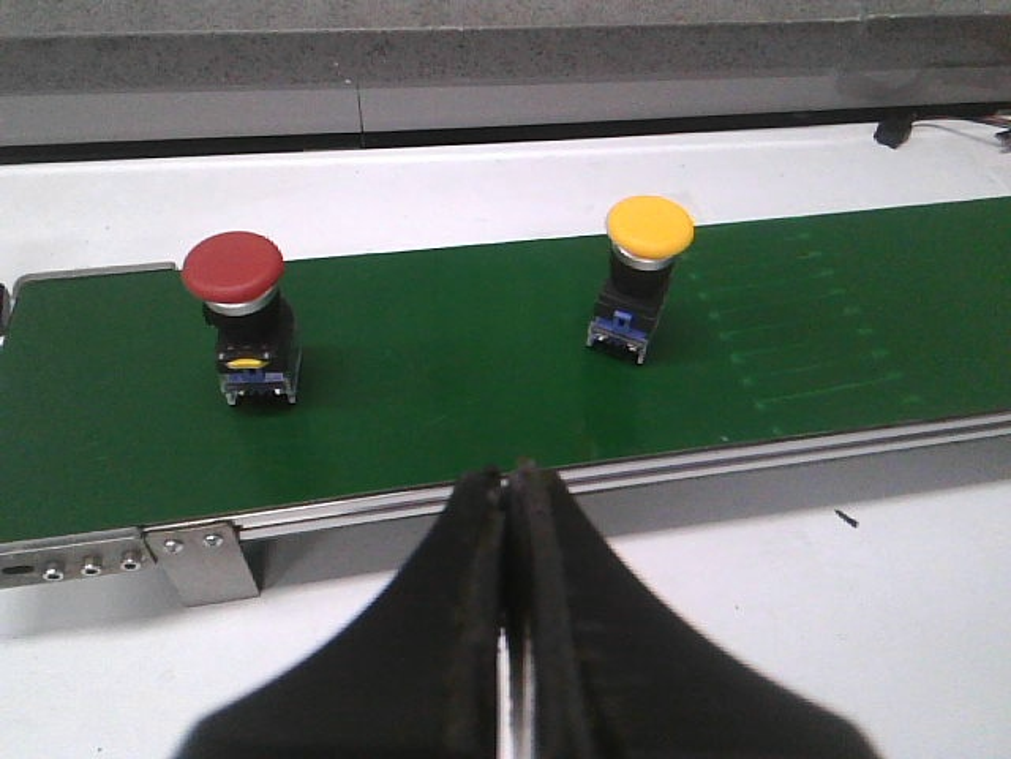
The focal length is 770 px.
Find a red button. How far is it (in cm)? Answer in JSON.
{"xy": [233, 268], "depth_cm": 30.0}
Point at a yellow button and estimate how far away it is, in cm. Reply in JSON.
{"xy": [651, 228], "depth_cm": 32.0}
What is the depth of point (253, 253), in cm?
30.5
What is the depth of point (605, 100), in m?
0.599
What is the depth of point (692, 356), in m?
0.378
